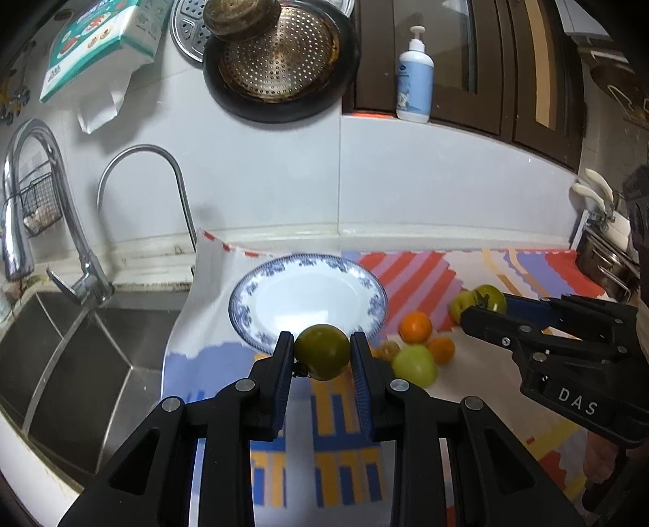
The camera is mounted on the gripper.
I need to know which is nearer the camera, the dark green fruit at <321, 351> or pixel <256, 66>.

I'd say the dark green fruit at <321, 351>.

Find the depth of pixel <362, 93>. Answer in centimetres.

Approximately 35.2 cm.

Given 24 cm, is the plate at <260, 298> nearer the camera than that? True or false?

False.

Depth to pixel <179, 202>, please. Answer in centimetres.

I'd estimate 38.1 cm.

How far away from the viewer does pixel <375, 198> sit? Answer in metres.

About 0.404 m.

